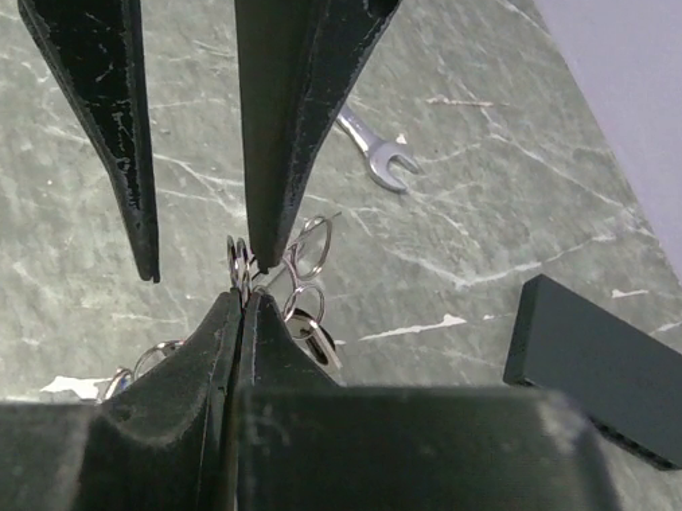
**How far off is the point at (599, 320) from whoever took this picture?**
52.9 centimetres.

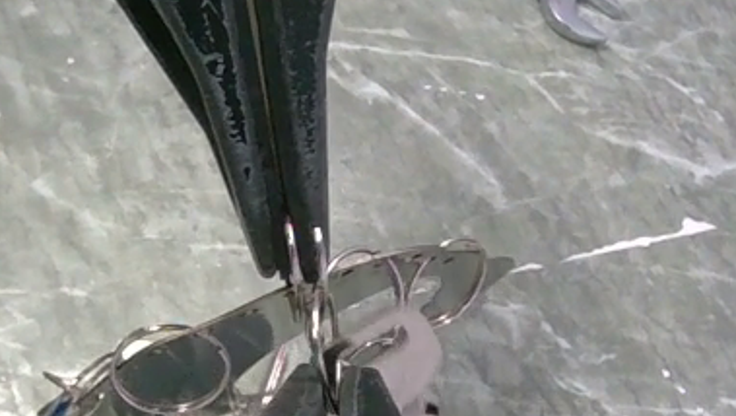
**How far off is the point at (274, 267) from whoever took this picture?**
14.7 centimetres.

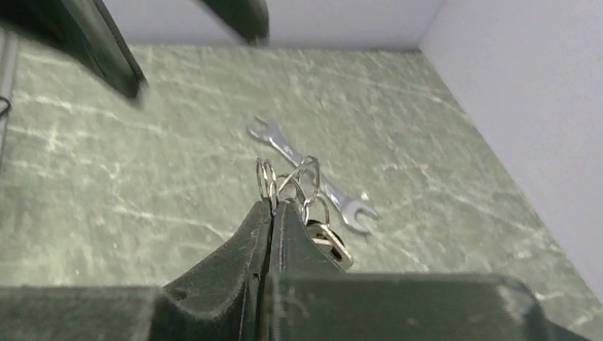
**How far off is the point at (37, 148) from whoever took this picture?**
52.4 centimetres.

